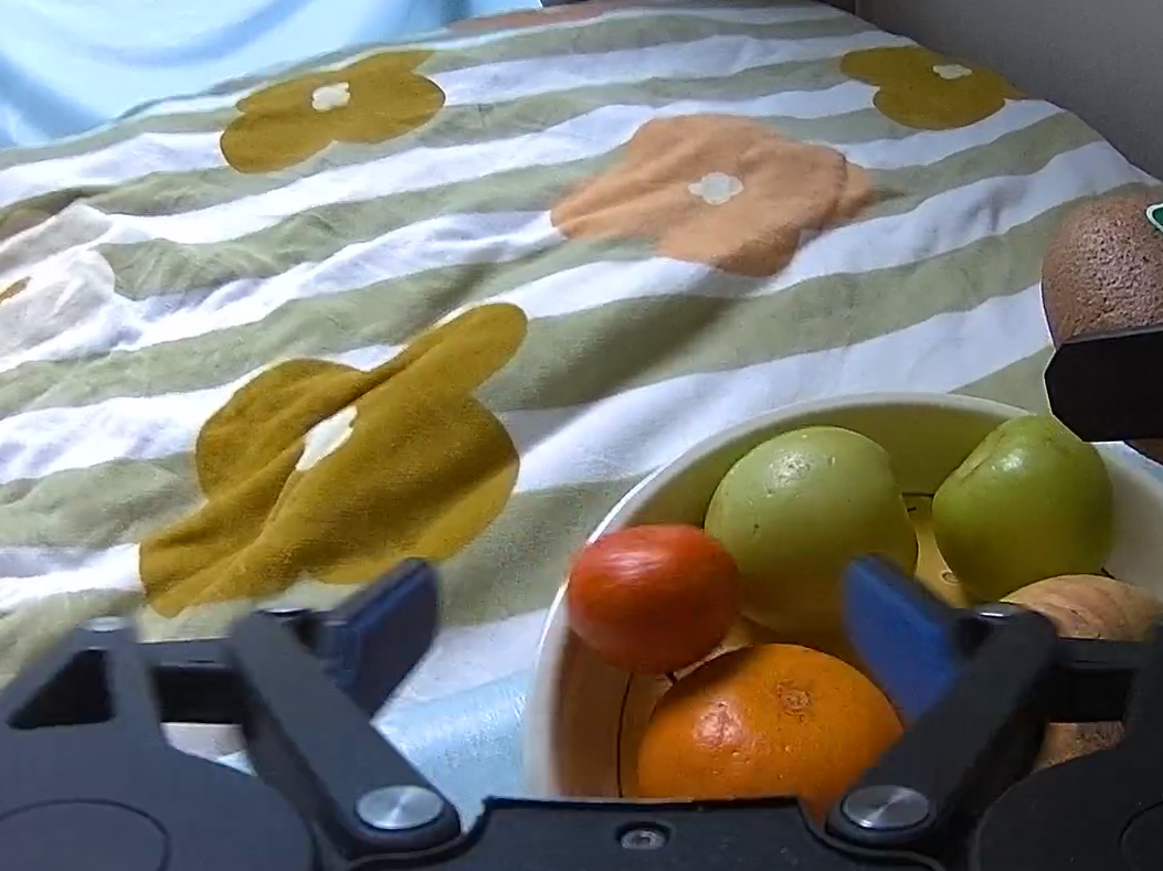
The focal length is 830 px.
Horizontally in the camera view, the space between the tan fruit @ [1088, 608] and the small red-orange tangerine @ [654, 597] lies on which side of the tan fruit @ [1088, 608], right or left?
left

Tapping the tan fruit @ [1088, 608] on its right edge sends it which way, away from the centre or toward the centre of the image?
toward the centre

